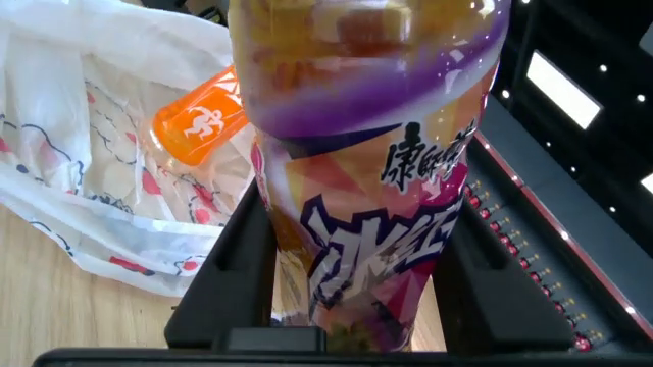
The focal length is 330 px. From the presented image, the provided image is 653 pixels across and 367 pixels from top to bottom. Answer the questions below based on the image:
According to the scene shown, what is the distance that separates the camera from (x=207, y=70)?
0.394 m

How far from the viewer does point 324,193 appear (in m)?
0.070

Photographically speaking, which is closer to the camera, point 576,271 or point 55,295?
point 55,295

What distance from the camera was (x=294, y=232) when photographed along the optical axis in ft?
0.262

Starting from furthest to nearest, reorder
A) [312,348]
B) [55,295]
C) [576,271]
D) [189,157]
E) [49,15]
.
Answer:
[576,271], [189,157], [49,15], [55,295], [312,348]

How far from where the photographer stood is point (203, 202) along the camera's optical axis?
34.4 cm

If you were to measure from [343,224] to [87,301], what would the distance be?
0.608 ft

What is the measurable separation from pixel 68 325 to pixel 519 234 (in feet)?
6.833

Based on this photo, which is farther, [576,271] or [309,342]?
[576,271]

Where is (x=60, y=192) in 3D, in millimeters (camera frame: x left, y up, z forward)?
(154, -5, 195)

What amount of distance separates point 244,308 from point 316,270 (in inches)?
0.84

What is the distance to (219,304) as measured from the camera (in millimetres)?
69

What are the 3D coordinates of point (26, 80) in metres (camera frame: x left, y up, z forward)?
(0.202, 0.071, 0.225)

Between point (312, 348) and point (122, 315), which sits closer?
point (312, 348)

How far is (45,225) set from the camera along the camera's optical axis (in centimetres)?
17.3

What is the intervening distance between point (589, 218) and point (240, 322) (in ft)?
7.767

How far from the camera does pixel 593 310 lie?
162.3 cm

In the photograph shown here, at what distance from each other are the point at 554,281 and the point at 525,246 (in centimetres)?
21.4

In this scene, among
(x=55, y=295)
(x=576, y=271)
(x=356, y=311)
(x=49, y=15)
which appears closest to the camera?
(x=356, y=311)

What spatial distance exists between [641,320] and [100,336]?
2182 millimetres

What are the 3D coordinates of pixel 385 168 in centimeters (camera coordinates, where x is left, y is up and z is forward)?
(-1.2, 0.3, 6.6)

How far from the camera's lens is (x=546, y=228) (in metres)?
1.814

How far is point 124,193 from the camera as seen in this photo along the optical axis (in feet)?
0.839
